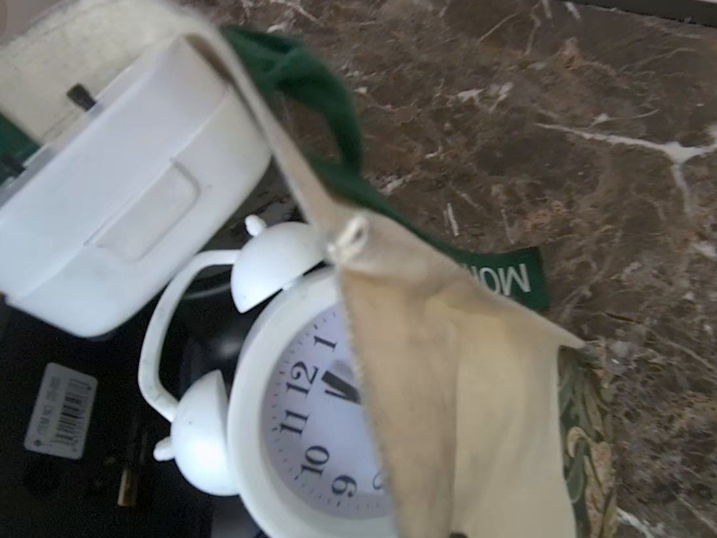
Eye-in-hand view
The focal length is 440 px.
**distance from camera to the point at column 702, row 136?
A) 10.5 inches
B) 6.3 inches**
A

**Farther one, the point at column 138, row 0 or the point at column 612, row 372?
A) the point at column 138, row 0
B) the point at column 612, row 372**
B

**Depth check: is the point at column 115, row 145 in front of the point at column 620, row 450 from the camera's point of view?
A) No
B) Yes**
B

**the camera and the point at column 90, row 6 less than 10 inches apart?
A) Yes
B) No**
A

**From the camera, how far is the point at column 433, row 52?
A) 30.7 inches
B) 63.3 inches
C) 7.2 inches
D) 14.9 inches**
D

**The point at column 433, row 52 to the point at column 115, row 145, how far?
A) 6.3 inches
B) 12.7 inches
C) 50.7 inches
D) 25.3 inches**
B

